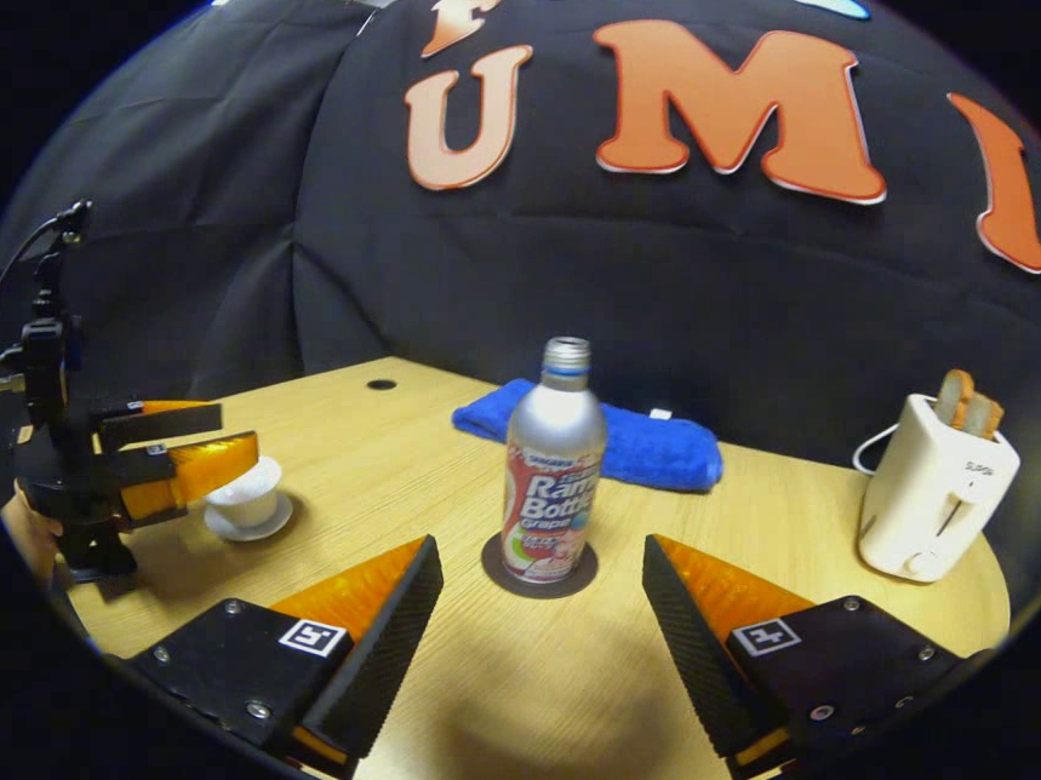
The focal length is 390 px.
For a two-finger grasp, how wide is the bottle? Approximately 0.050 m.
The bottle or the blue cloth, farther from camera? The blue cloth.
